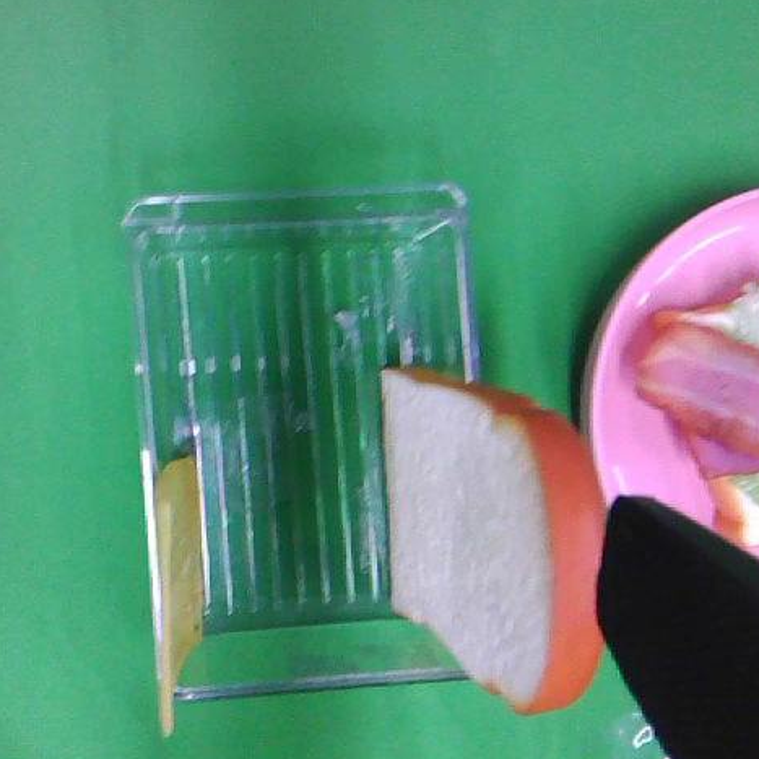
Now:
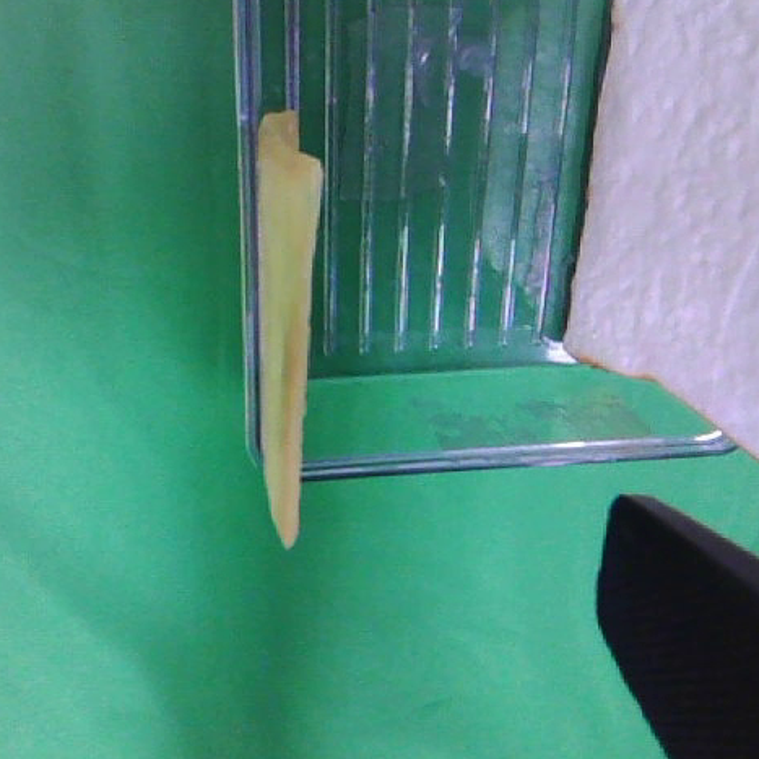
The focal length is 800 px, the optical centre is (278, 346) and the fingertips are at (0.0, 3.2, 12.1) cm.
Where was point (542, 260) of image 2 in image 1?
[370, 547]
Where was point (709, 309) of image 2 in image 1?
[439, 576]
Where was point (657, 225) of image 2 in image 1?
[416, 522]
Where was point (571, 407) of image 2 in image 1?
[388, 648]
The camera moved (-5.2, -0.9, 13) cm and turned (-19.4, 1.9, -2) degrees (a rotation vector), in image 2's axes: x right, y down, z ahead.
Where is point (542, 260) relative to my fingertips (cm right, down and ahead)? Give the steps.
Match in image 1: (370, 547)
Lens distortion: small
Corrected for the turn = (370, 547) rotated by (19.4, -1.9, 2) degrees = (339, 274)
Disparity in x = 339 - 542 = -203 px
Pixels from centre = 339 - 278 = 61 px
Depth = (focal length * move right - pixels from centre * move ahead) / disparity = (800 * (-5.2) - 61 * 13) / (-203) = (-4160 - 793) / (-203) = -4953 / (-203) = 24.4 cm
Right of the camera = (x - centre x) * depth / focal length = (542 - 278) * 24.4 / 800 = 8.1 cm
Down from the camera = (y - centre y) * depth / focal length = (260 - 346) * 24.4 / 800 = -2.6 cm
Offset = (right, down, depth) - fingertips = (8.1, -2.6, 24.4) - (0.0, 3.2, 12.1) = (8.1, -5.8, 12.3) cm
Between the fingers? no
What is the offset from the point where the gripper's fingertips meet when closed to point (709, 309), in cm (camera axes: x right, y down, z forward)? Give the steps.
Match in image 1: (439, 576)
Lens distortion: small
Corrected for the turn = (439, 576) rotated by (19.4, -1.9, 2) degrees = (403, 303)
Disparity in x = 403 - 709 = -306 px
Pixels from centre = 403 - 278 = 125 px
Depth = (focal length * move right - pixels from centre * move ahead) / disparity = (800 * (-5.2) - 125 * 13) / (-306) = (-4160 - 1625) / (-306) = -5785 / (-306) = 18.9 cm
Right of the camera = (x - centre x) * depth / focal length = (709 - 278) * 18.9 / 800 = 10.2 cm
Down from the camera = (y - centre y) * depth / focal length = (309 - 346) * 18.9 / 800 = -0.9 cm
Offset = (right, down, depth) - fingertips = (10.2, -0.9, 18.9) - (0.0, 3.2, 12.1) = (10.2, -4.1, 6.8) cm
Between the fingers? no
